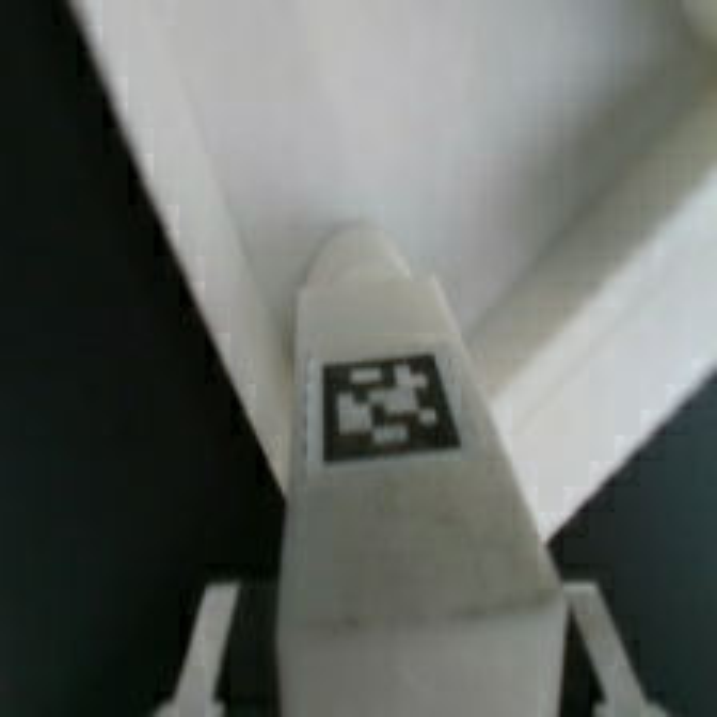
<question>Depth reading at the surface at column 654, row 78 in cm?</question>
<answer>14.0 cm</answer>
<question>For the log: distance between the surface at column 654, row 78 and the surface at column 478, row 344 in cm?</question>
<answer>6.3 cm</answer>
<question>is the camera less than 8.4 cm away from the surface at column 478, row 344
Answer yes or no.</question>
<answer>No</answer>
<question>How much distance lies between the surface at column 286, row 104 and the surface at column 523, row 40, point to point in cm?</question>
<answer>6.4 cm</answer>
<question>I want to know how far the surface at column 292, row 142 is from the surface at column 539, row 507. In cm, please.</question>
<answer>8.4 cm</answer>
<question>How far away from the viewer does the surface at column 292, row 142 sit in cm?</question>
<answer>13.3 cm</answer>
